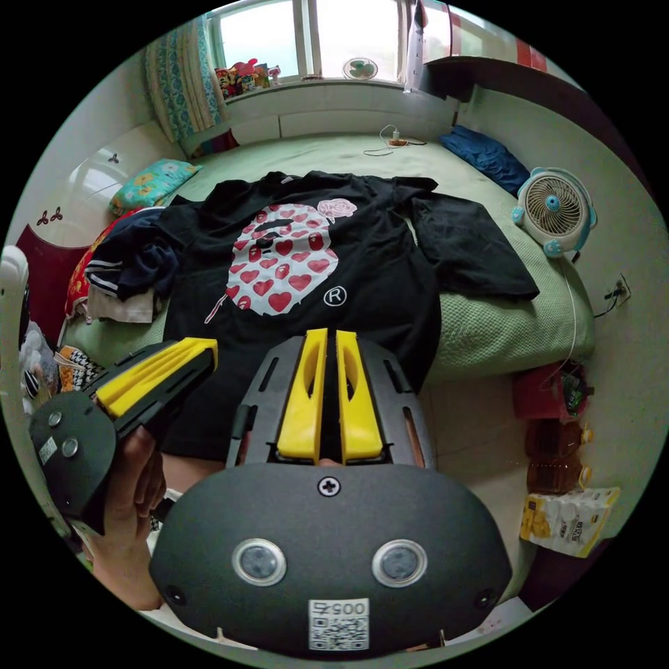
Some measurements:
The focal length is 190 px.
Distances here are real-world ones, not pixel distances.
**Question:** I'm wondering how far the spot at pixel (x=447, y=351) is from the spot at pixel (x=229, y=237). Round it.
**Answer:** 54cm.

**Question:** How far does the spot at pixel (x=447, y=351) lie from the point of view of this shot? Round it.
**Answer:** 30cm.

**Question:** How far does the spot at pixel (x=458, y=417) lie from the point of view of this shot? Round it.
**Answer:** 68cm.

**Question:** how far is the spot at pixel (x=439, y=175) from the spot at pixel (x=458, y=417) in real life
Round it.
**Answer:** 100cm.

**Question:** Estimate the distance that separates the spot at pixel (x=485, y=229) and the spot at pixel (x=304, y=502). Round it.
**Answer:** 61cm.

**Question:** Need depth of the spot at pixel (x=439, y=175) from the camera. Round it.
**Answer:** 55cm.

